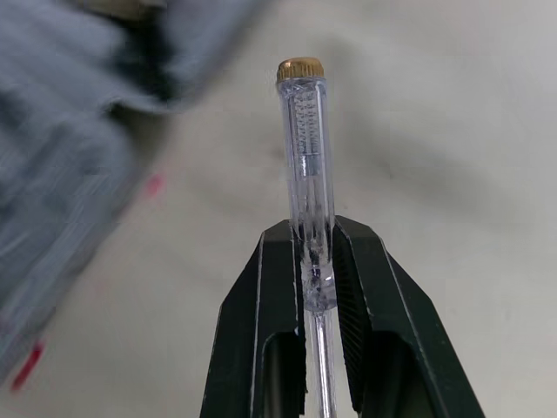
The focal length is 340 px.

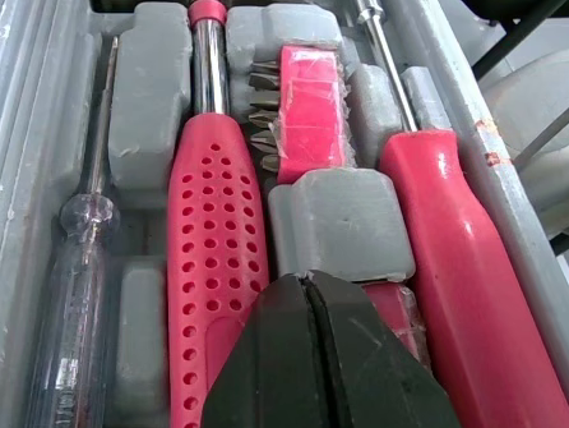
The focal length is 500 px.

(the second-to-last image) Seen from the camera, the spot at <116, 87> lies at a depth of 11.9cm.
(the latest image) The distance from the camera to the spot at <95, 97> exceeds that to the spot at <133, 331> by 3.7cm.
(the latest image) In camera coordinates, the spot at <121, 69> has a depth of 13.3cm.
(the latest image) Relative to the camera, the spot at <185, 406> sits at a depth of 8.7cm.
